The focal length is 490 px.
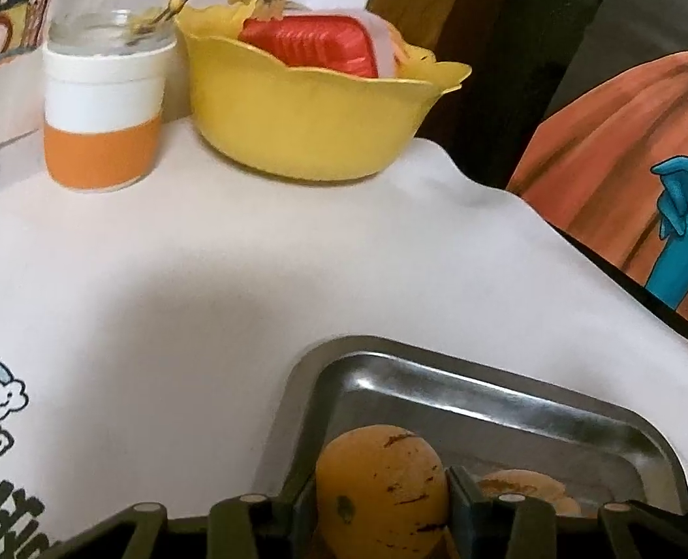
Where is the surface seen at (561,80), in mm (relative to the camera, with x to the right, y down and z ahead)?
(271, -268, 544)

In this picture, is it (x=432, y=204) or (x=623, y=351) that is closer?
(x=623, y=351)

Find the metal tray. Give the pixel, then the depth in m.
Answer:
(482,394), 0.220 m

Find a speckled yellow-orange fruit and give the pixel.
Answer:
[381,499]

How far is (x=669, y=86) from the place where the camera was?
0.473 m

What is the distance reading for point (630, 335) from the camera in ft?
1.093

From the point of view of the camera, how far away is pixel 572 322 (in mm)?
319

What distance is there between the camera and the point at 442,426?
210 mm

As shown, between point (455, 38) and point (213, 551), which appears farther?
point (455, 38)

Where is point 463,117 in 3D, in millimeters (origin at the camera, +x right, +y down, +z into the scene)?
(162, -230, 635)

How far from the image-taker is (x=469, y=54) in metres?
0.521

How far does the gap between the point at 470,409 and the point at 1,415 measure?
0.695 ft

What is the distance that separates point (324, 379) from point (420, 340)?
0.244 ft

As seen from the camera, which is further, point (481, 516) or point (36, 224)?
point (36, 224)

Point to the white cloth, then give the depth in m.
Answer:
(183, 273), 0.243 m

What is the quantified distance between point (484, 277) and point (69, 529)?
11.20 inches

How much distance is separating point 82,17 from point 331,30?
15.6 centimetres

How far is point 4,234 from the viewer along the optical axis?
0.732ft

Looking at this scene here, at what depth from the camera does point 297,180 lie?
344 mm

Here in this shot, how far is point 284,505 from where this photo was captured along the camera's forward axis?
107mm
